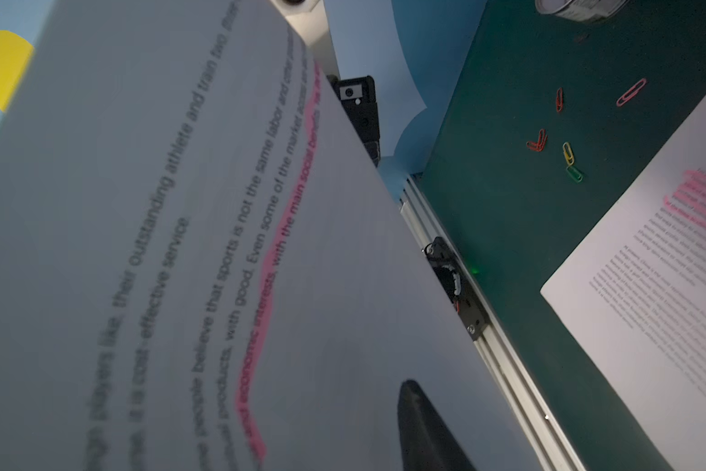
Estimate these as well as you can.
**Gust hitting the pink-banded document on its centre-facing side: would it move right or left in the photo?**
right

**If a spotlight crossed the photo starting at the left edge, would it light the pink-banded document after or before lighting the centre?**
after

